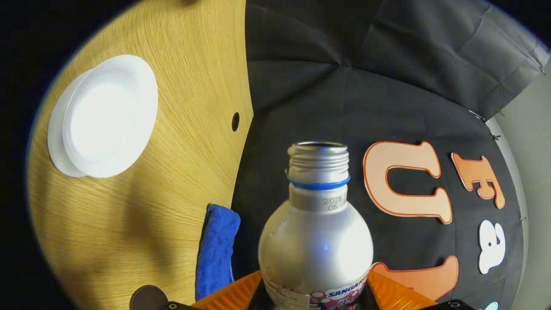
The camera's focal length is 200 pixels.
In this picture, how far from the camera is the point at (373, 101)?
roughly 62.5 centimeters

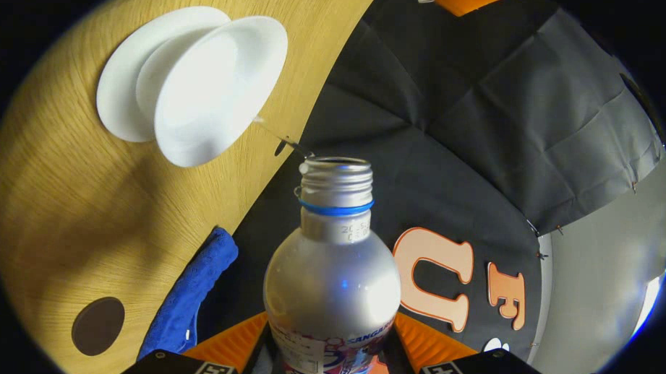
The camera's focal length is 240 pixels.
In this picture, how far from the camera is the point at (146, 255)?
roughly 15.4 centimeters

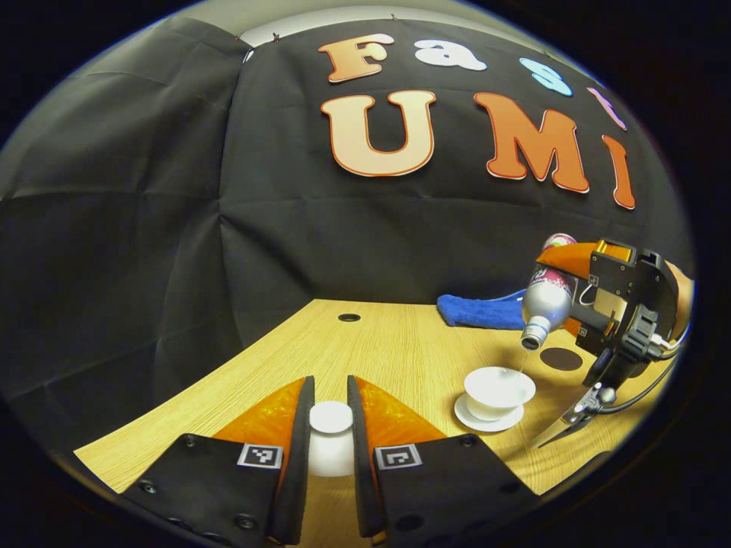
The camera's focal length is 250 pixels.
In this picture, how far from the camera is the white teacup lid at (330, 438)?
roughly 8.1 centimeters

